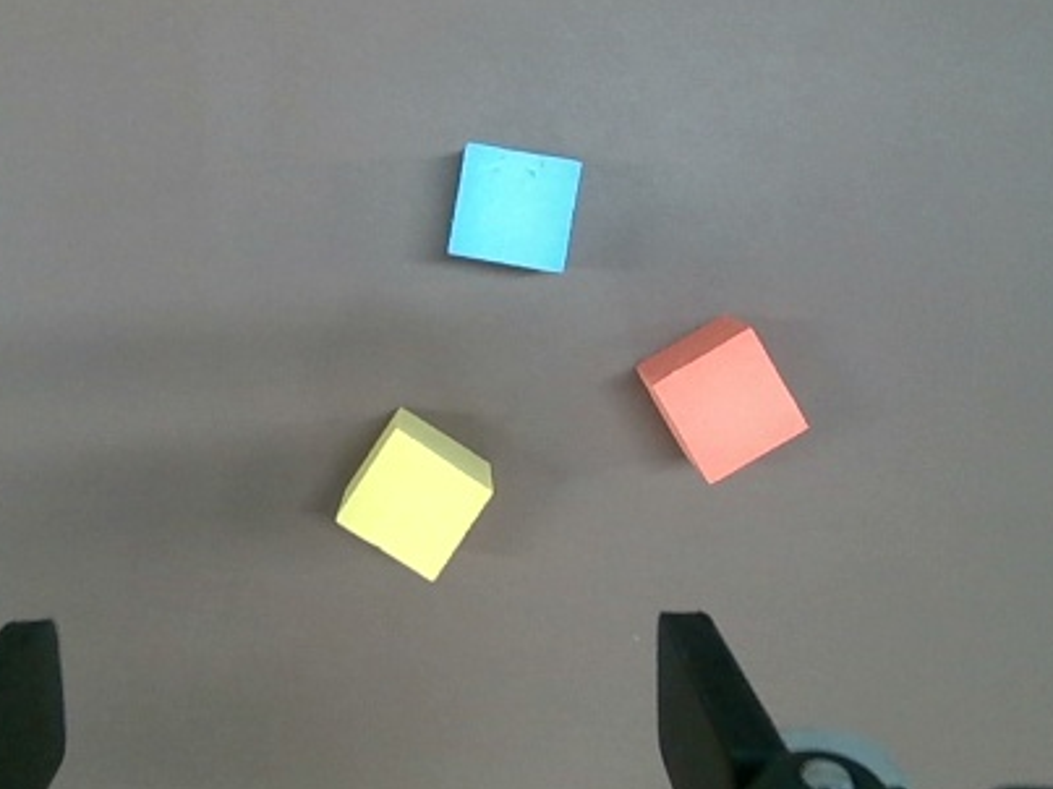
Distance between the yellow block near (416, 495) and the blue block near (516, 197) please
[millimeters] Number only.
164
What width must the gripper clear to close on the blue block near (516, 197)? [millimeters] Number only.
61
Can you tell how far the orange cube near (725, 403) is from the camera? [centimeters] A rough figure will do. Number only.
53
